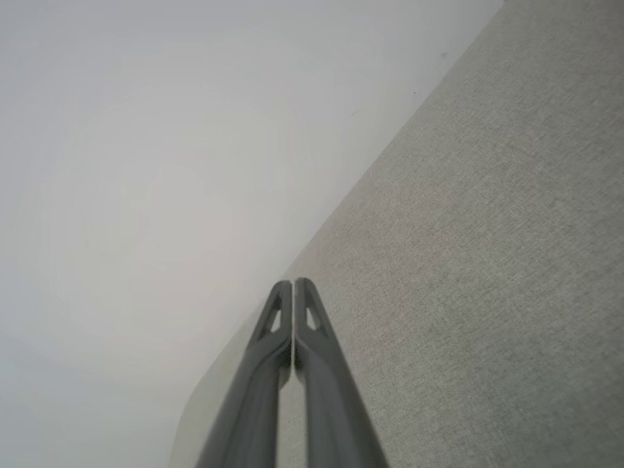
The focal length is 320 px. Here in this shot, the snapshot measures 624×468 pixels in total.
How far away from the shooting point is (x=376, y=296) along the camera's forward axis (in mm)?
265

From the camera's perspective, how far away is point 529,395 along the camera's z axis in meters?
0.15

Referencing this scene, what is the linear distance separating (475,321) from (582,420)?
63 millimetres

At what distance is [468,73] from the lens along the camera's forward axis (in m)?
0.32

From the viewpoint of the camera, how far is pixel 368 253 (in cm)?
30.4

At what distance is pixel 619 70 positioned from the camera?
184 mm

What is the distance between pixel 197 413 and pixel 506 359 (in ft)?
1.79

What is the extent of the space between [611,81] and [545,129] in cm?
3.9

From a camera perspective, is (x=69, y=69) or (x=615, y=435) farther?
(x=69, y=69)

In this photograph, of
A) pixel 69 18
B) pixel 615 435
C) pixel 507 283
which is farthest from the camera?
pixel 69 18

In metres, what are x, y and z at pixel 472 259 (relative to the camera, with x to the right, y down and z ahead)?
(0.100, 0.016, 0.208)

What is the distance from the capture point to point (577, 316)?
0.15 metres

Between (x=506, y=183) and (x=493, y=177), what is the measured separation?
13mm

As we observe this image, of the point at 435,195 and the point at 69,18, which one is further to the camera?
the point at 69,18

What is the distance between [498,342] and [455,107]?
224mm

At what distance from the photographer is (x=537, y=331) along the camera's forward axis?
0.530 ft

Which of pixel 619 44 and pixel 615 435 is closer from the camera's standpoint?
pixel 615 435

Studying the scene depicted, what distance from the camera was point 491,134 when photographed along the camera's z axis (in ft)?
0.81

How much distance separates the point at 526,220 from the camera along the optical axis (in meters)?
0.19

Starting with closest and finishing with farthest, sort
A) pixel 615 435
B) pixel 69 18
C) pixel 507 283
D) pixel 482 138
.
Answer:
pixel 615 435, pixel 507 283, pixel 482 138, pixel 69 18

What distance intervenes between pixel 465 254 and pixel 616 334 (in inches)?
3.37

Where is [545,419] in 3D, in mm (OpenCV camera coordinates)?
(102, 81, 144)

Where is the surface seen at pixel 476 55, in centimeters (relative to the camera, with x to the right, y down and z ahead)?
(16.3, -17.6, 32.4)
